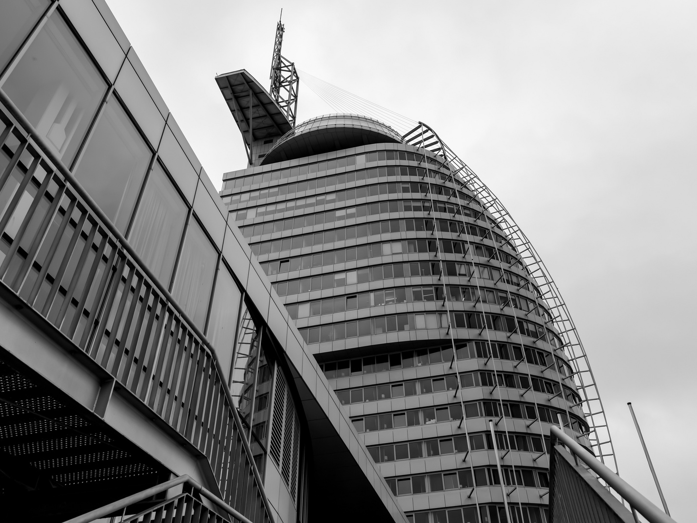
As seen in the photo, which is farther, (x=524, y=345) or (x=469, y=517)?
(x=524, y=345)

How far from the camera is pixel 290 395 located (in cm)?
1383

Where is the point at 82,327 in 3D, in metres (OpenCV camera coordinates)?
(-2.79, 0.69, 6.07)

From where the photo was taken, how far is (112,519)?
5.69 meters

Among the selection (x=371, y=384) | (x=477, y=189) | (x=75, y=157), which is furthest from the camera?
(x=477, y=189)

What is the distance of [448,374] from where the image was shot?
1889 inches

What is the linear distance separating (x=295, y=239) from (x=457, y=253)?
51.8 ft

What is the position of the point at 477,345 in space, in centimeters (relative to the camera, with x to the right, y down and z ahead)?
(1108, 718, 4960)

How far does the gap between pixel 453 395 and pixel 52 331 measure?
4459 cm

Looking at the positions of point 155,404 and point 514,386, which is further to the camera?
point 514,386

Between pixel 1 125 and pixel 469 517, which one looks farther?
pixel 469 517

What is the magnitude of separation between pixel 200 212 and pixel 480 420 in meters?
39.2

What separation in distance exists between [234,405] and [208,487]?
1039 mm

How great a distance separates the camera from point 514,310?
5265 cm

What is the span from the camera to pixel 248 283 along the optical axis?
37.8 ft

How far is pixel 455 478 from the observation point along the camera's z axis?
42.5 m

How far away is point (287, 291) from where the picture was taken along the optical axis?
53691mm

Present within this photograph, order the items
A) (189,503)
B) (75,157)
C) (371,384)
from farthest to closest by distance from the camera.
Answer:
(371,384) → (75,157) → (189,503)

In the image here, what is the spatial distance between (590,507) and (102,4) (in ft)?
27.0

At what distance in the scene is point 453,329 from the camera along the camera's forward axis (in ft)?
164

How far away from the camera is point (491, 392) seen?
46.0 metres

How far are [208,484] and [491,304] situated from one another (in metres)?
48.0

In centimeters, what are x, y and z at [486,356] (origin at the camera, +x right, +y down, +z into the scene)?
(1173, 802, 4884)
